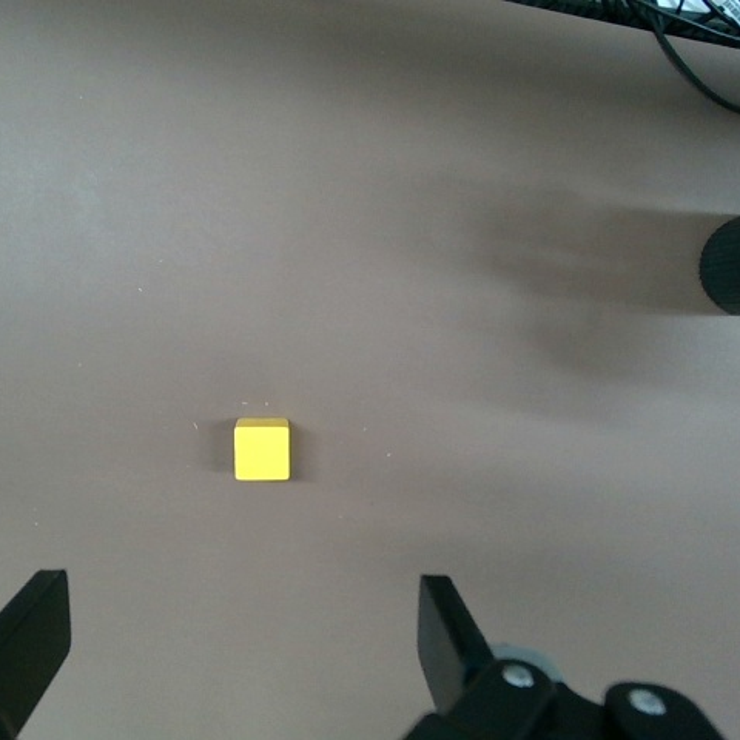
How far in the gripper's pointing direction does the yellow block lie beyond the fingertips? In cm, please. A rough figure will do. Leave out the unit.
37
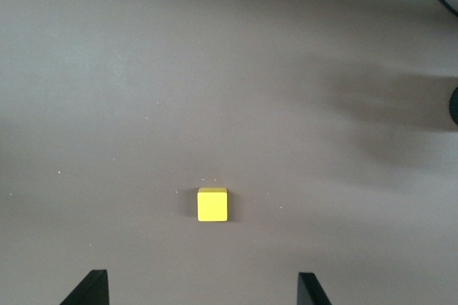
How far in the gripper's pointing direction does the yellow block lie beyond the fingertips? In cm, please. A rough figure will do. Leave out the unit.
37
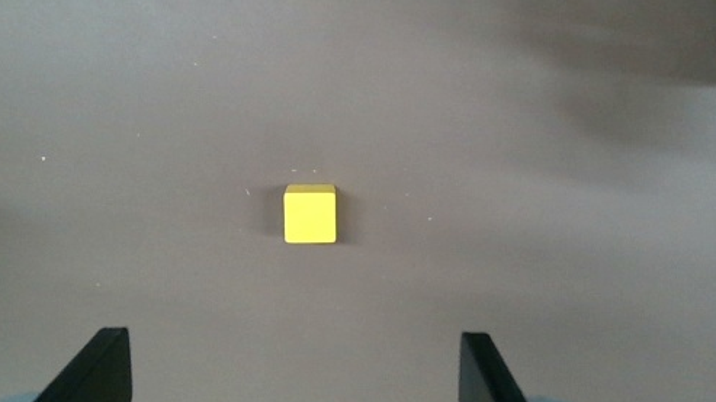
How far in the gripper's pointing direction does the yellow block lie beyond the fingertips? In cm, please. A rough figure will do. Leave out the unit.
37
